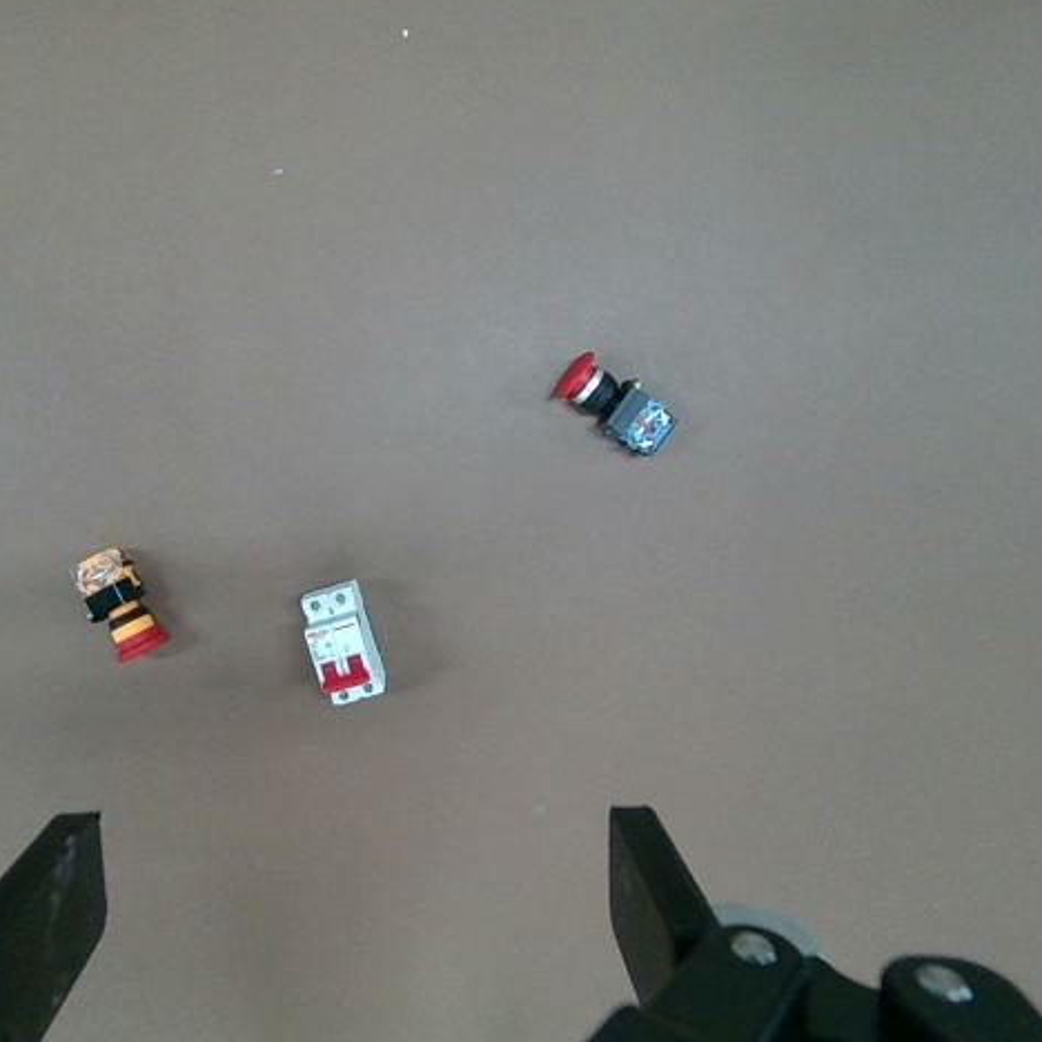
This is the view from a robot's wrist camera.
1. Tell me the width of the white circuit breaker at [346, 657] in the real world.
I'd estimate 4.3 cm.
2. Okay, and how long is the white circuit breaker at [346, 657]?
Estimated 7.7 cm.
3. The white circuit breaker at [346, 657] — depth?
It's about 55.9 cm away.
